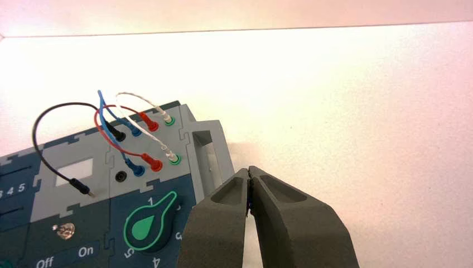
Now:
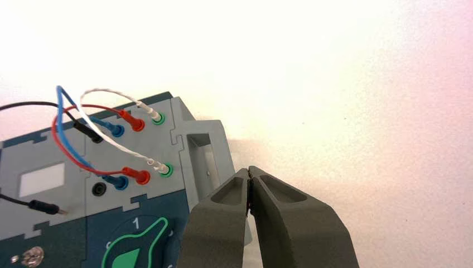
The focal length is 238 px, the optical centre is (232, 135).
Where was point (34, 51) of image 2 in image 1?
[65, 77]
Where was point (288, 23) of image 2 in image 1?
[277, 48]
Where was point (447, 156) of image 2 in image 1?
[414, 150]
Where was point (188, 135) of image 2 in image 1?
[193, 133]
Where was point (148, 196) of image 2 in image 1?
[160, 180]
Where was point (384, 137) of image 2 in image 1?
[360, 136]
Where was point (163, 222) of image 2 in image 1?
[173, 195]
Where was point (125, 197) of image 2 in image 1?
[142, 182]
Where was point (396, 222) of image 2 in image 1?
[373, 206]
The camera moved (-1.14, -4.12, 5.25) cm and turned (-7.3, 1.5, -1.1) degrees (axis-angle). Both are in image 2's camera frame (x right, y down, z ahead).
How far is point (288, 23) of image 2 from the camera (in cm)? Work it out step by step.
Match in image 1: (277, 48)
Lens distortion: small
Without the rotation = (277, 48) rotated by (7.3, -1.5, 1.1) degrees = (275, 13)
Parallax in x = 275 - 288 = -13 px
Pixels from centre = 275 - 232 = 43 px
Depth = (focal length * move right - pixels from centre * move ahead) / parallax = (238 * (-1.14) - 43 * 5.25) / (-13) = (-271.32 - 225.75) / (-13) = -497.07 / (-13) = 38.2 cm
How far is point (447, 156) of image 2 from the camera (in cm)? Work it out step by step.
Match in image 1: (414, 150)
Lens distortion: small
Without the rotation = (414, 150) rotated by (7.3, -1.5, 1.1) degrees = (404, 123)
Parallax in x = 404 - 447 = -43 px
Pixels from centre = 404 - 232 = 172 px
Depth = (focal length * move right - pixels from centre * move ahead) / parallax = (238 * (-1.14) - 172 * 5.25) / (-43) = (-271.32 - 903) / (-43) = -1174.32 / (-43) = 27.3 cm
